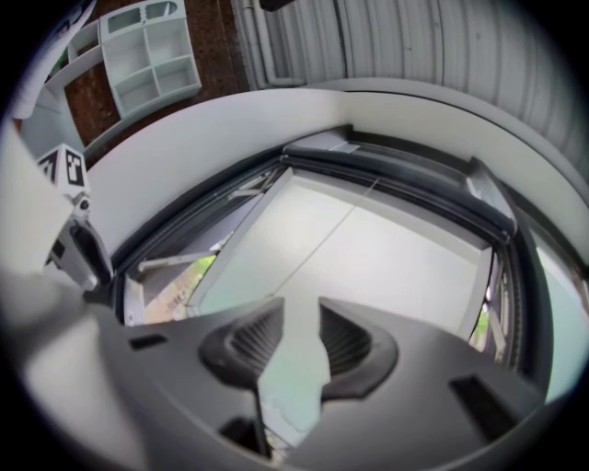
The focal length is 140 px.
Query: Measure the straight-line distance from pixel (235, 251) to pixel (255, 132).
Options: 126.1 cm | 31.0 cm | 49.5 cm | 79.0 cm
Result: 49.5 cm
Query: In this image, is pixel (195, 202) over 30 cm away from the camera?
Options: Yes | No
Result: Yes
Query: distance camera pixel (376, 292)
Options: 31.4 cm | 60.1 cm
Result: 31.4 cm
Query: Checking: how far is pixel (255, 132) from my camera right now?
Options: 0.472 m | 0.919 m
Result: 0.472 m
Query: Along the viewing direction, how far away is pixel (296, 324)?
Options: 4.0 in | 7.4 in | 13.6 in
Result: 13.6 in
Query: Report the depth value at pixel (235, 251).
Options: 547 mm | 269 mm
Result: 547 mm
